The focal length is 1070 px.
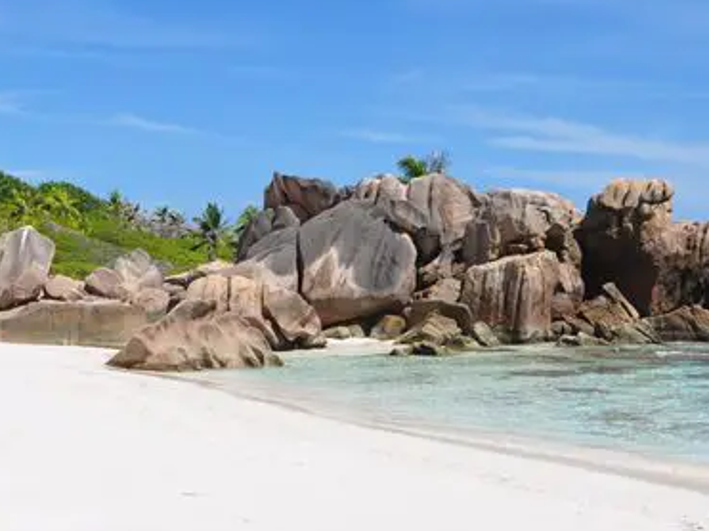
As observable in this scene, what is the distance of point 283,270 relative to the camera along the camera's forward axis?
1567 inches

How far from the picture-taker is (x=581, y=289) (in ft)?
145

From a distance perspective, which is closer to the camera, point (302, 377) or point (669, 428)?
point (669, 428)

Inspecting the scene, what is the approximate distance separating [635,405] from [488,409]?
3057mm

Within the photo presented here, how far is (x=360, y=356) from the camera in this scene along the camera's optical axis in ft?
108

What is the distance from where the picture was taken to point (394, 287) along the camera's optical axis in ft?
132

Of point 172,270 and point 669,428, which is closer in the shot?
point 669,428

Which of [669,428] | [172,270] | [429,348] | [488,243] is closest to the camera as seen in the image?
[669,428]

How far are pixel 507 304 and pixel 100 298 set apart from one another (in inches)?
590

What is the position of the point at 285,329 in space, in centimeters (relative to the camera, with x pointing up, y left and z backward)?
(-203, 222, -3445)

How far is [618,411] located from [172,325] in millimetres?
11556

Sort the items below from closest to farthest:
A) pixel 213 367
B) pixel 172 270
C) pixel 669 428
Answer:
pixel 669 428
pixel 213 367
pixel 172 270

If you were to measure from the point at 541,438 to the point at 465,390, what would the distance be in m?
7.24

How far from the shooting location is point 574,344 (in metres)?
39.1

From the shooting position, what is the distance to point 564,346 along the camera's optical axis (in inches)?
1517

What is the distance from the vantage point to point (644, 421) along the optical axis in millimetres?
18324

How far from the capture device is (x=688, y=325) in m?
44.5

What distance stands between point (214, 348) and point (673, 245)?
2499 cm

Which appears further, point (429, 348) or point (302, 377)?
point (429, 348)

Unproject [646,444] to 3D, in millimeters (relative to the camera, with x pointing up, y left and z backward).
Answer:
(-2452, -4021, -15557)

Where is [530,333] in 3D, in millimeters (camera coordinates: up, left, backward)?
(-2422, -6332, -40099)

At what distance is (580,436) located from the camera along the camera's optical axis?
52.9 feet

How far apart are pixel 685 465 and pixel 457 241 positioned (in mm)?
31809
